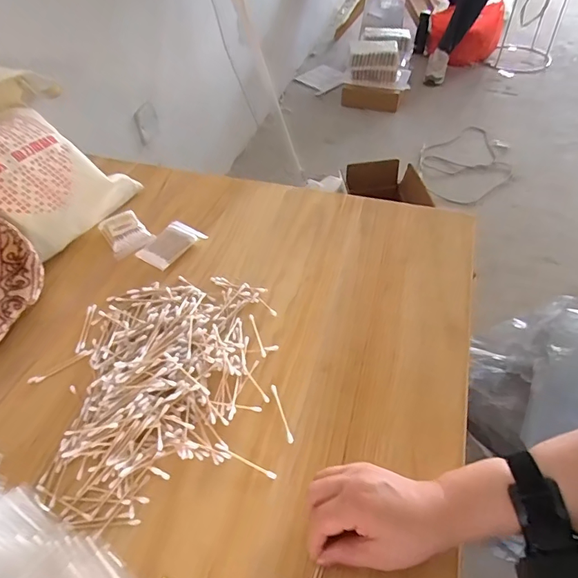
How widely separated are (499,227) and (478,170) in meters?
0.269

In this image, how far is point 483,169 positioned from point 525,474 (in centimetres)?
149.1

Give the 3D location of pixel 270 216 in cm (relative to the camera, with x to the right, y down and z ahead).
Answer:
(-2.9, -11.5, 70.3)

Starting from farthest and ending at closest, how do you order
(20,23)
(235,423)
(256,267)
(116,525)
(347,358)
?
1. (20,23)
2. (256,267)
3. (347,358)
4. (235,423)
5. (116,525)

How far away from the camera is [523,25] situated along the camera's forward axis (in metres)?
2.299

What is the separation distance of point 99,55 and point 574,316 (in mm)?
1399

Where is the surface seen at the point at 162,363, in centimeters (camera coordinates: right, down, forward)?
(-14.4, 8.4, 50.2)

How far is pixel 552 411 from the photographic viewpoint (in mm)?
794

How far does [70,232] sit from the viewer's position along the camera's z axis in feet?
2.190

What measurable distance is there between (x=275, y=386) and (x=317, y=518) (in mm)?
162

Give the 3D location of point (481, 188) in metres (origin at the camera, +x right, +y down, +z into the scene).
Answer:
(0.684, -0.357, 1.573)

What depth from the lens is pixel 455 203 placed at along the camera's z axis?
1.556 metres

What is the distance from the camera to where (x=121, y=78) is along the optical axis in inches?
52.65

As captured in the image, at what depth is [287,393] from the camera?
50.4 centimetres

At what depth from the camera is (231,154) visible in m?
1.518

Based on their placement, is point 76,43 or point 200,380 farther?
point 76,43

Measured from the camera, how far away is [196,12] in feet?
3.808

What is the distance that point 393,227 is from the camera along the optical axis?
690mm

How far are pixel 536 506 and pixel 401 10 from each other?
2.222 metres

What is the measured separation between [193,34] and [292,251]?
0.879 meters

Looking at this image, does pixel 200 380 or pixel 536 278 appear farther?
pixel 536 278

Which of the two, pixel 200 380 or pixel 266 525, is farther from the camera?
pixel 200 380

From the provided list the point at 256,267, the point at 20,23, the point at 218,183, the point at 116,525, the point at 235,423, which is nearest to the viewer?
the point at 116,525
